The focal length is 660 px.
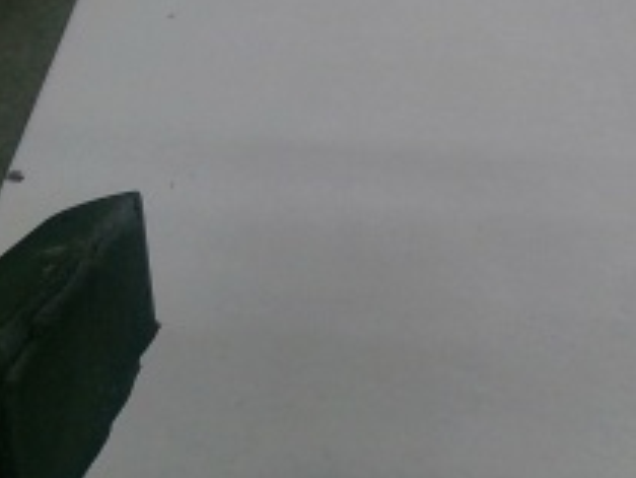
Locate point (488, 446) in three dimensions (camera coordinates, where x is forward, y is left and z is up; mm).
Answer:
(138, -36, -43)

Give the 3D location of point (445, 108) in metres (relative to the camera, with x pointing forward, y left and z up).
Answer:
(0.192, -0.038, 0.039)

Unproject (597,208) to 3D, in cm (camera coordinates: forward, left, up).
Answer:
(17.3, -7.6, 0.8)

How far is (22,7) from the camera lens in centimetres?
126.1

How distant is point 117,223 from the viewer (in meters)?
0.088

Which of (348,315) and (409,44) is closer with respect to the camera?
(348,315)

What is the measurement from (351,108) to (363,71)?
0.016m

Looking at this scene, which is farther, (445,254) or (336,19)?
(336,19)

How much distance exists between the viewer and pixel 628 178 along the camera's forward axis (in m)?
0.179

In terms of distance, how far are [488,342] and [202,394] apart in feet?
0.212

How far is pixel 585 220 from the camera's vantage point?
17.0 cm

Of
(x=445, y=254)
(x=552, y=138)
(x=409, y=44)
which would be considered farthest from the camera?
(x=409, y=44)

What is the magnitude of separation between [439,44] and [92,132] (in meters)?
0.108

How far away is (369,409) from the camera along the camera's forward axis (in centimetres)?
14.2

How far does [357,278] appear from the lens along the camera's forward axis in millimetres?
160

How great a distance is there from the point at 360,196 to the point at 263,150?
0.030 metres

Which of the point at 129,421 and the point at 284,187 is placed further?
the point at 284,187

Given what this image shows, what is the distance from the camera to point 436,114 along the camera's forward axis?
19.0 centimetres

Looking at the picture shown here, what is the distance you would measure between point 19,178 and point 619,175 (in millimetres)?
161

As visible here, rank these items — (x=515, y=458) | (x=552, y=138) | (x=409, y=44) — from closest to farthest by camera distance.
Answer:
1. (x=515, y=458)
2. (x=552, y=138)
3. (x=409, y=44)

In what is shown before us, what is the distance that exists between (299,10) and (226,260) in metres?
0.097

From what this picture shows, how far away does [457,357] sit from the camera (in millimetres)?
149

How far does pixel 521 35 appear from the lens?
21.1 cm
